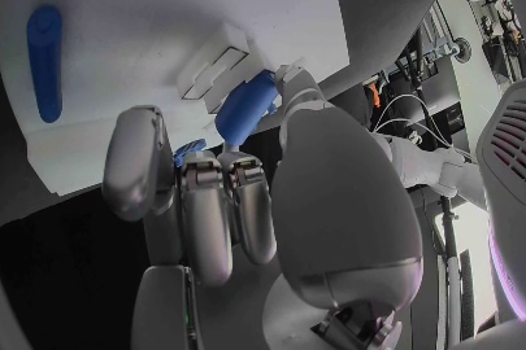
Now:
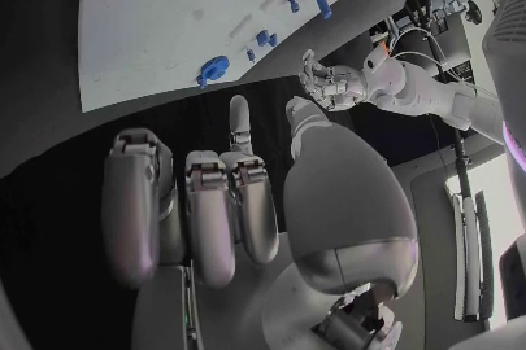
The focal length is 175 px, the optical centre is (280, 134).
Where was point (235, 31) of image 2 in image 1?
[208, 126]
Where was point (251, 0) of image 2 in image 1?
hidden
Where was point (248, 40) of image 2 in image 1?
hidden
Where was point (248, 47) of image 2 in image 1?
hidden
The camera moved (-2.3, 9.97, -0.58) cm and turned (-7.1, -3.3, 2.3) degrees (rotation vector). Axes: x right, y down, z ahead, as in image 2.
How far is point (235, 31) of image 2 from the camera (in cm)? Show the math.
Match in image 1: (208, 126)
Lens distortion: too large to triangulate
Depth ~ 26.8 cm
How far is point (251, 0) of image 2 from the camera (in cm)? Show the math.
Match in image 1: hidden, so can't triangulate
Depth ~ 21.6 cm
